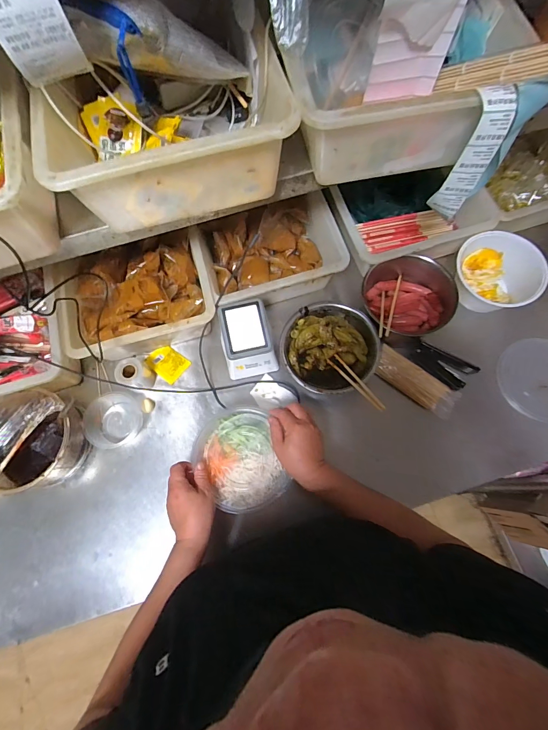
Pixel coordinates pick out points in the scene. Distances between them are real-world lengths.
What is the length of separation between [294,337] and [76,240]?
38.8 centimetres

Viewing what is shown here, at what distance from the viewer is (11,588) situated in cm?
58.8

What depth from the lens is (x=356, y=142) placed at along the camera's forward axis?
1.312 feet

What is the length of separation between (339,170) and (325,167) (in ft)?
0.06

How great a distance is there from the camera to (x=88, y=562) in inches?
23.52

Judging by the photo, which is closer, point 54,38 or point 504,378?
point 54,38

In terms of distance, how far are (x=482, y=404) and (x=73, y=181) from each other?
1.12 metres

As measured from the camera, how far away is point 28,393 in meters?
0.59

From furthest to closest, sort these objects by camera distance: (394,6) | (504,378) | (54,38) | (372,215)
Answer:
(504,378), (372,215), (394,6), (54,38)

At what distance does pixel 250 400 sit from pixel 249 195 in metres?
0.38

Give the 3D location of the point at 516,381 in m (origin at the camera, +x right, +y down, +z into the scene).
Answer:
(0.608, 0.041, 0.853)

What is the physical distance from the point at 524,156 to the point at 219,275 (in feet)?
2.32

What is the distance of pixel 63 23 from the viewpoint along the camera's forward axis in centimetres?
26.6

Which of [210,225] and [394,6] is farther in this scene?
[210,225]

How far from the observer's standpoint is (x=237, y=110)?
1.570 feet

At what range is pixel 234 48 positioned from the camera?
0.49 meters

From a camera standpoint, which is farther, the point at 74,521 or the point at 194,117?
the point at 74,521

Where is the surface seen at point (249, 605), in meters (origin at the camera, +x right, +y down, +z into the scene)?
(-0.042, 0.402, 0.570)

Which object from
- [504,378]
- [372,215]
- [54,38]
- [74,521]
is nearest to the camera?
[54,38]

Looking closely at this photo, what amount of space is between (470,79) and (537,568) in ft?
4.24

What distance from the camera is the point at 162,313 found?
2.127 ft

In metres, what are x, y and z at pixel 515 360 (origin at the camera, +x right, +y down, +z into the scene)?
(0.607, -0.010, 0.857)

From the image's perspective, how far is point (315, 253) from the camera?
2.414 ft
